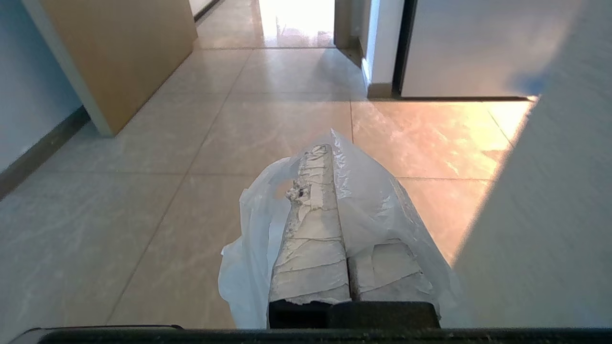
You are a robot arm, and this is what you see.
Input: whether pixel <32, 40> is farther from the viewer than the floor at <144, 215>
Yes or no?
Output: yes
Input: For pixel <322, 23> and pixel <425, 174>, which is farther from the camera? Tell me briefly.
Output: Pixel <322, 23> lies farther out.
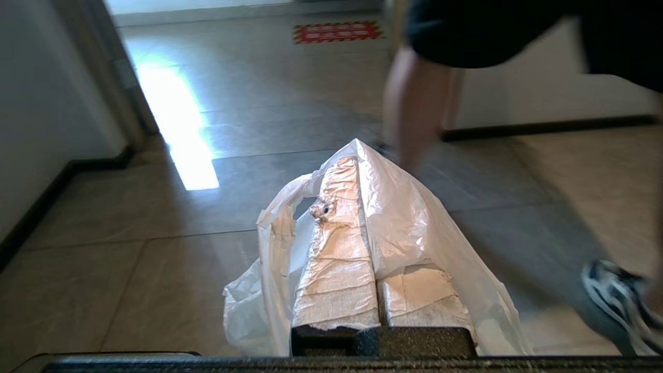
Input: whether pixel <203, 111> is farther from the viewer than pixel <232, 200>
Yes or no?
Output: yes
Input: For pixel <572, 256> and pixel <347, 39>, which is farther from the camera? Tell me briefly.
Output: Pixel <347, 39> lies farther out.
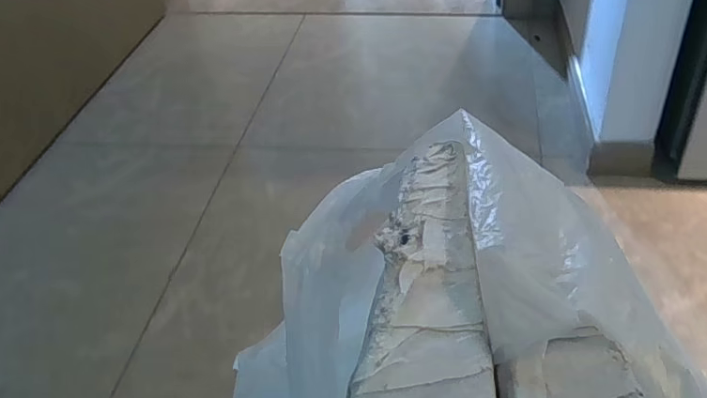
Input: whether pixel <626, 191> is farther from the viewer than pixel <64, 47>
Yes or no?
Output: no
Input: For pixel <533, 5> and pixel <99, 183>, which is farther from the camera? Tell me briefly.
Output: Pixel <533, 5> lies farther out.
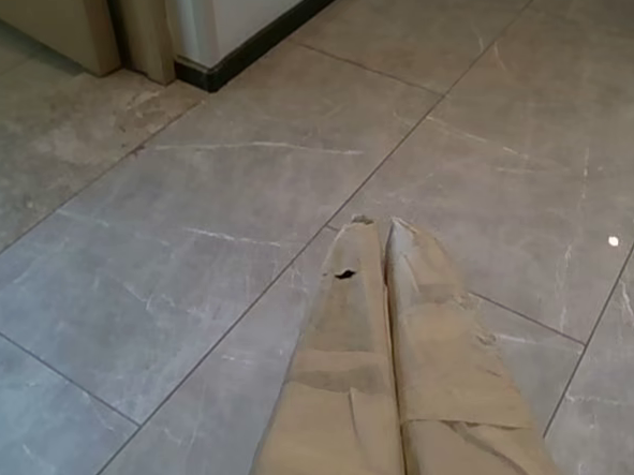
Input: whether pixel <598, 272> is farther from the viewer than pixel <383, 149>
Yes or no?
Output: no
